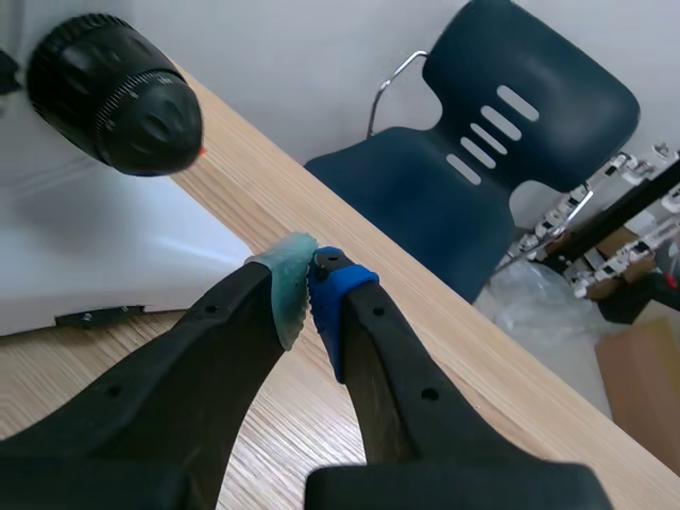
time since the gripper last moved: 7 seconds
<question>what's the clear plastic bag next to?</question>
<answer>it's on the floor next to the cardboard box.</answer>
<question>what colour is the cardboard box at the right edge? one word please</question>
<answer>brown</answer>
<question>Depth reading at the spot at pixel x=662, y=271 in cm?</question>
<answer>157.1 centimeters</answer>
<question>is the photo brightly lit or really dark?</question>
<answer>fairly bright</answer>
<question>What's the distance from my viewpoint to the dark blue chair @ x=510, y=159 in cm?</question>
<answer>103.0 centimeters</answer>
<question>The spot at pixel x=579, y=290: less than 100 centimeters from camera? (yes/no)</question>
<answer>No</answer>
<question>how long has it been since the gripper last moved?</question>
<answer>7 seconds</answer>
